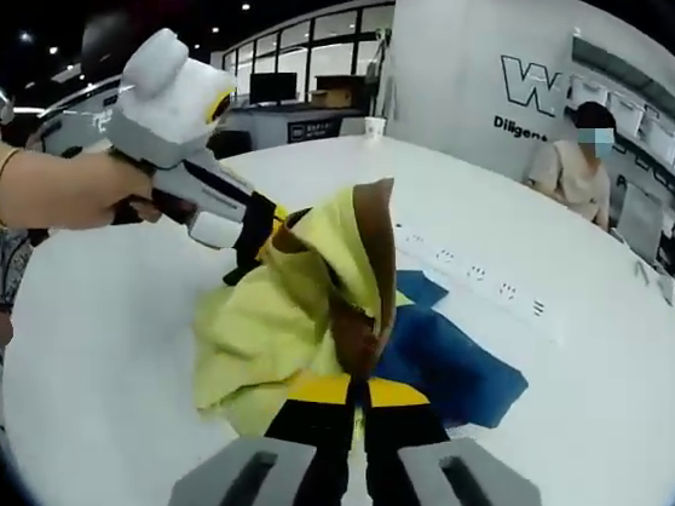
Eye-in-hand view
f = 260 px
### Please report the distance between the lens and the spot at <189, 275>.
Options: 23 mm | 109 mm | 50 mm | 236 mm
236 mm

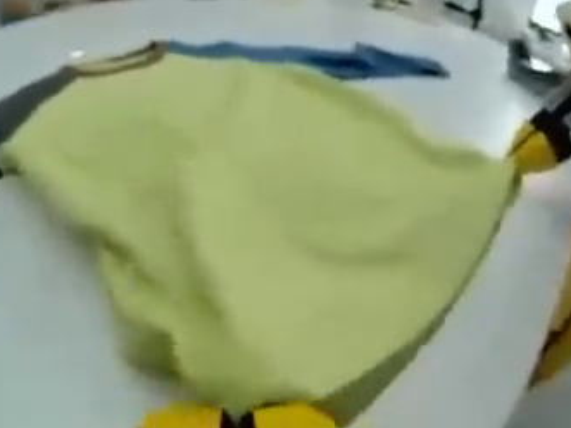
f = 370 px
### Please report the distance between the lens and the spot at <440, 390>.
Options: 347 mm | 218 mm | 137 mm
137 mm

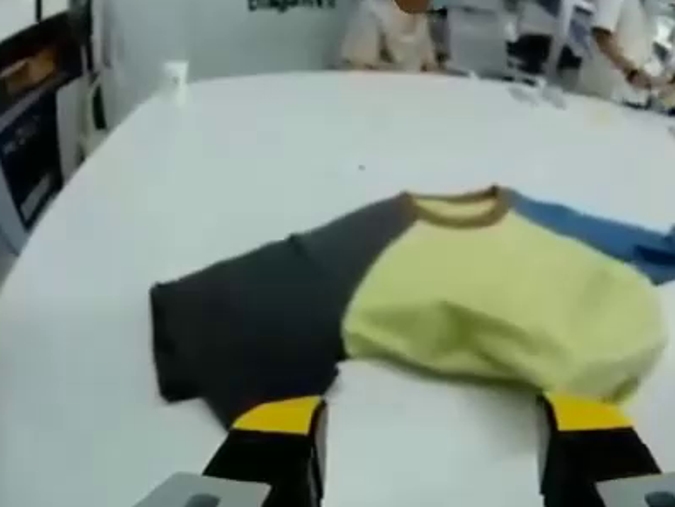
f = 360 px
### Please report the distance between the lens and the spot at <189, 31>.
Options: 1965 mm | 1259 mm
1965 mm

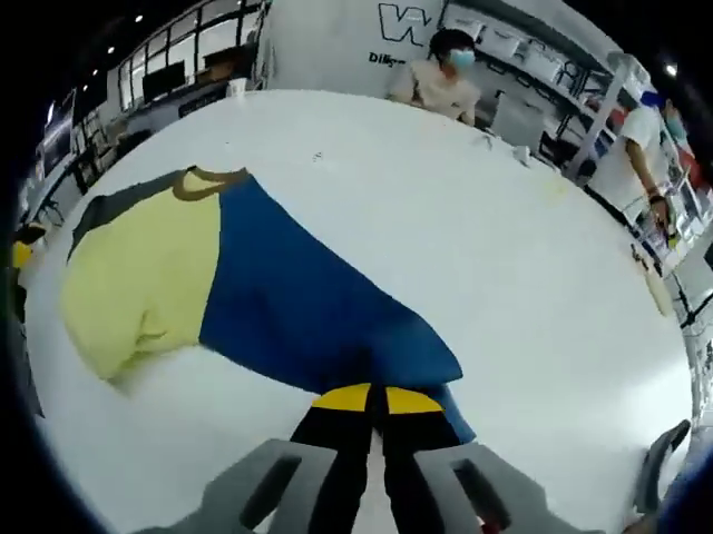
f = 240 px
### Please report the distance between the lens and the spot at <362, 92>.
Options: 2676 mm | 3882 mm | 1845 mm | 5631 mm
1845 mm

